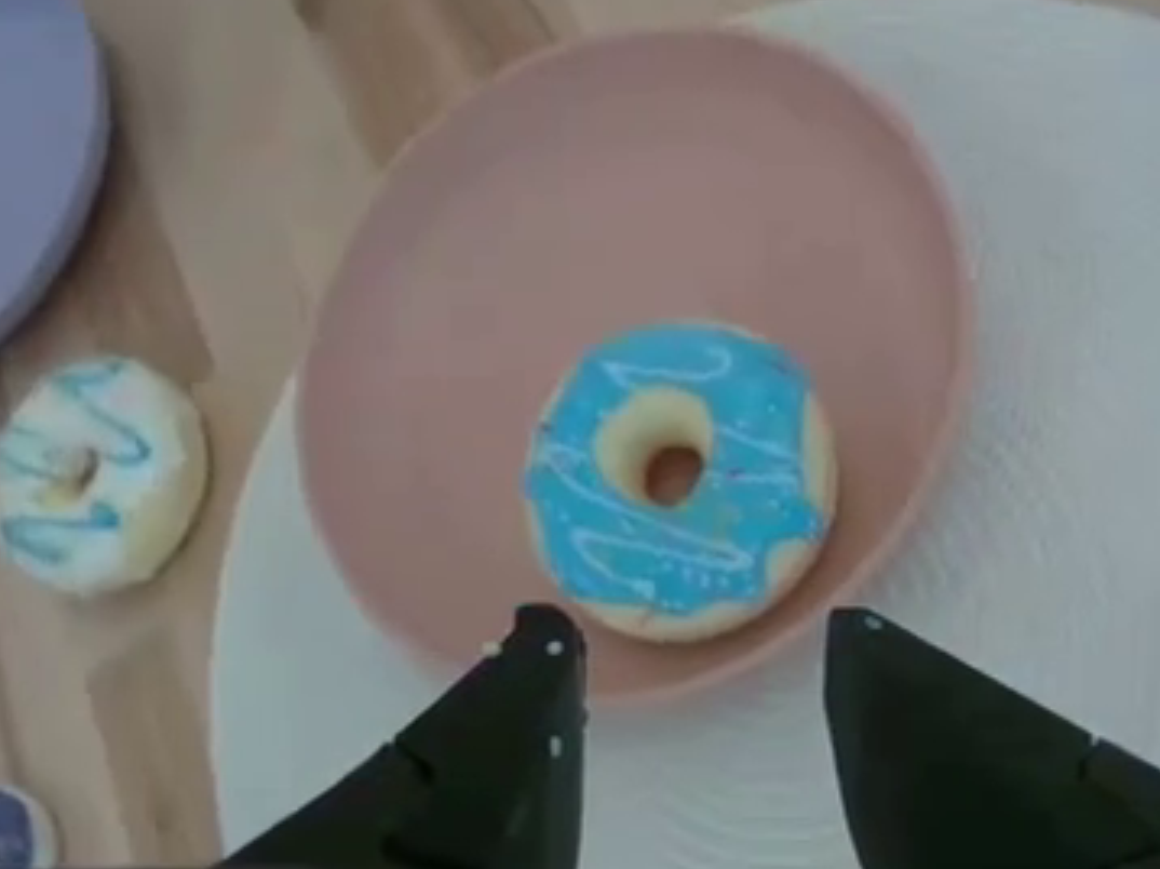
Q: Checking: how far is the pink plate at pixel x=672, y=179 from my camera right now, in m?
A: 0.314 m
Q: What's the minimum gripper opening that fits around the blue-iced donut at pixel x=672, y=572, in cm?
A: 7.8 cm
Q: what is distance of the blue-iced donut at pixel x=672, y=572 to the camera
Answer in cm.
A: 25.4 cm
